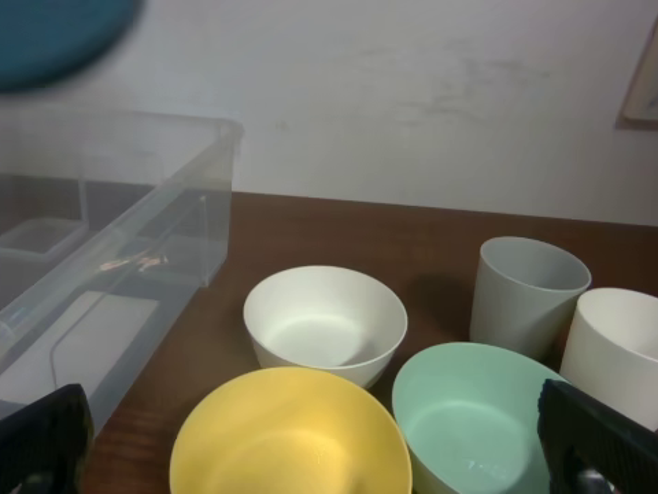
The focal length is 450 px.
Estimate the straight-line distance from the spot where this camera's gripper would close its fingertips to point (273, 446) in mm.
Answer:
200

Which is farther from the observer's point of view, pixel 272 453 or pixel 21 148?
pixel 21 148

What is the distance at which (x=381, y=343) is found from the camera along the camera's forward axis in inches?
13.53

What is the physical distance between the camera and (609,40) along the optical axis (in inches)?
20.23

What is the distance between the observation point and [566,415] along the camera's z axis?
0.087 m

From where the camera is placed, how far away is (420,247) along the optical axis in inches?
20.52

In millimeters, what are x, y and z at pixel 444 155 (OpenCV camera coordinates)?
(150, -118, 586)

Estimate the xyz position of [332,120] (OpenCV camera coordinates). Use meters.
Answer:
(0.004, -0.162, 0.571)

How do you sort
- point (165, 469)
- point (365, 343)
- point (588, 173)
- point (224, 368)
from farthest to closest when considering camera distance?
1. point (588, 173)
2. point (365, 343)
3. point (224, 368)
4. point (165, 469)

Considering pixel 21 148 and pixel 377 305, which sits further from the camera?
pixel 21 148

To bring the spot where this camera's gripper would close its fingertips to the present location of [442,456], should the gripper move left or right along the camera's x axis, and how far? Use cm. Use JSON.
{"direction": "right", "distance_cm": 7.6}

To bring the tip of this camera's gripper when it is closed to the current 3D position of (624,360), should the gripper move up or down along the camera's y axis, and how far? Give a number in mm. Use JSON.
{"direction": "down", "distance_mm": 30}

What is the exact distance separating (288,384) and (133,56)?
0.478 metres

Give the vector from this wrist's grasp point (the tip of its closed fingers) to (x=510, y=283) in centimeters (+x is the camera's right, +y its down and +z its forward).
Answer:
(13.0, -0.9, 21.8)

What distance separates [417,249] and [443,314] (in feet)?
0.391

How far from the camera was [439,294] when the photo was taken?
1.454 ft

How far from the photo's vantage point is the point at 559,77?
21.06 inches

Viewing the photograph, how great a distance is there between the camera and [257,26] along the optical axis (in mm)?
522

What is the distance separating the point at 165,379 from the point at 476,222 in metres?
0.435

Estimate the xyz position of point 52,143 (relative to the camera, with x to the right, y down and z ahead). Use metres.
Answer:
(-0.276, -0.103, 0.426)

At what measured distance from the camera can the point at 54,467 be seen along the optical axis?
3.17 inches

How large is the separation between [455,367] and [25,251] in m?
0.410

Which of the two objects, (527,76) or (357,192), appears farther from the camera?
(357,192)

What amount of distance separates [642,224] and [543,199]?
140 millimetres

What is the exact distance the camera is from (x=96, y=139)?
421mm

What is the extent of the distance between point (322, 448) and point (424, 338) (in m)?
0.145

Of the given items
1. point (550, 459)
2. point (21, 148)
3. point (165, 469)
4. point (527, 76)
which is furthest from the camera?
point (527, 76)
